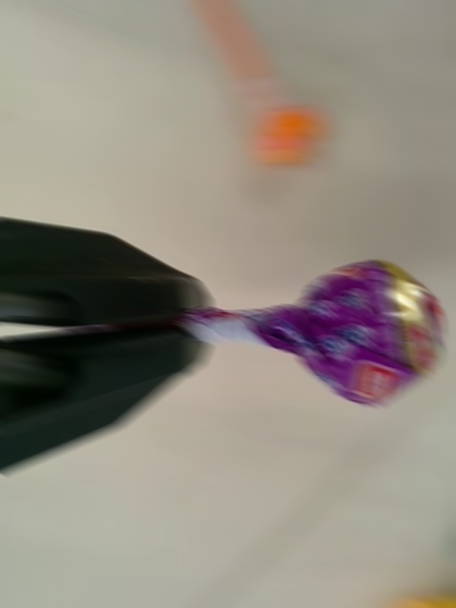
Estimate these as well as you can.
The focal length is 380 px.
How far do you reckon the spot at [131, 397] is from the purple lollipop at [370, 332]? 1.8 in
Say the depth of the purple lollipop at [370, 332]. 2.9 in
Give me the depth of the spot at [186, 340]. 3.1 in
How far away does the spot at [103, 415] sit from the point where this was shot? 2.5 in
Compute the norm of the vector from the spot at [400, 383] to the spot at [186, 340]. 1.8 in
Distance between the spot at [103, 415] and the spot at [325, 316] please 1.8 in
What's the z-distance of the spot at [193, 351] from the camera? 3.3 in
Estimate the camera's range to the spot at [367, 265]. 3.1 in
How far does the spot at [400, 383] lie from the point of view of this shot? 3.0 in
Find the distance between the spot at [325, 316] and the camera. 2.9 in
